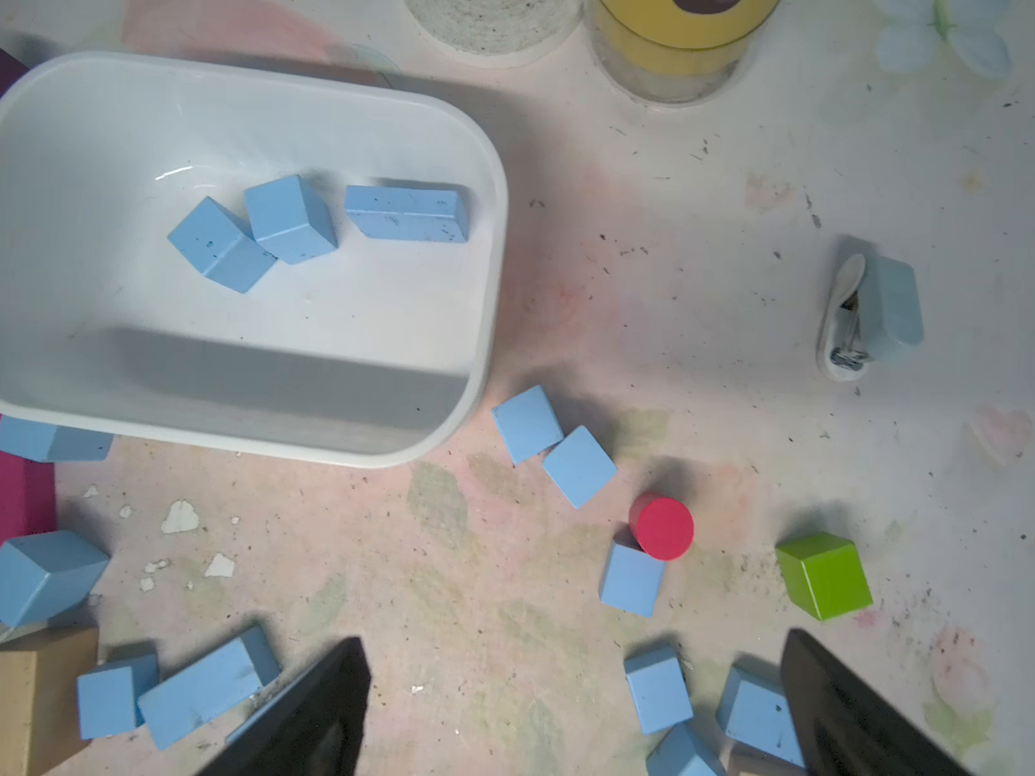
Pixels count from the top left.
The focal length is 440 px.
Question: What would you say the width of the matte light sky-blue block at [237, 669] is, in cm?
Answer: 2.9 cm

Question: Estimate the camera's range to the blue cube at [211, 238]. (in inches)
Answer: 9.3 in

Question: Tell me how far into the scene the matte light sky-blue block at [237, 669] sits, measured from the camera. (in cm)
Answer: 23.1 cm

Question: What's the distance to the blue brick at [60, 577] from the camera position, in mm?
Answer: 227 mm

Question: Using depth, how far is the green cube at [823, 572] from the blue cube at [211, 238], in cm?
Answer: 36.4 cm

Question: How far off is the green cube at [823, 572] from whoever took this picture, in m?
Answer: 0.224 m

